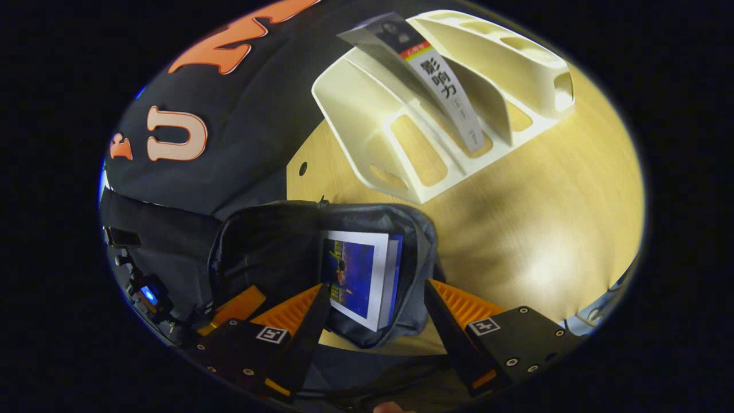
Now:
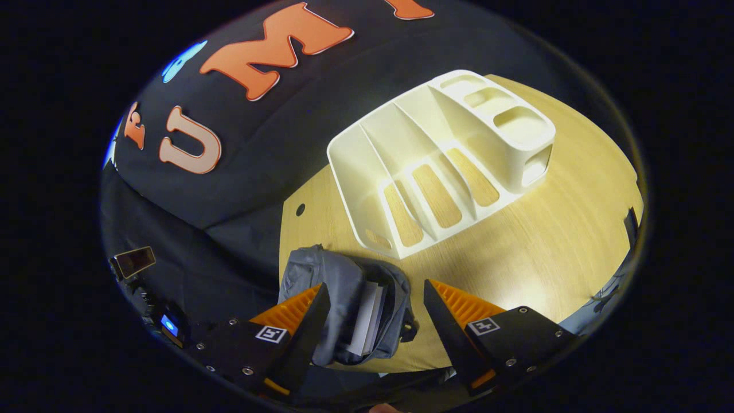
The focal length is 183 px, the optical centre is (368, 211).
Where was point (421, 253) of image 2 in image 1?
[448, 192]
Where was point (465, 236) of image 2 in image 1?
[500, 166]
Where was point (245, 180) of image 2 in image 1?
[239, 153]
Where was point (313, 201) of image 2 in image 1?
[314, 157]
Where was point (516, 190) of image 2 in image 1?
[550, 115]
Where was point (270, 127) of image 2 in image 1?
[252, 91]
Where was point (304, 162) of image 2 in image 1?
[298, 121]
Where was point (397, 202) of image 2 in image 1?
[409, 138]
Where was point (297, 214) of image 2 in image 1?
[300, 174]
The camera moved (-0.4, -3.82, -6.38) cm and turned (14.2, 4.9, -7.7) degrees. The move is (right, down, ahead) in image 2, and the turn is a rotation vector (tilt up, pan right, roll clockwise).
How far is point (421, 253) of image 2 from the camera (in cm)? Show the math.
Same point in image 1: (448, 192)
Lens distortion: too large to triangulate
Depth ≈ 30.4 cm
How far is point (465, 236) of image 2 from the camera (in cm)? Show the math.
Same point in image 1: (500, 166)
Lens distortion: too large to triangulate
Depth ≈ 27.0 cm
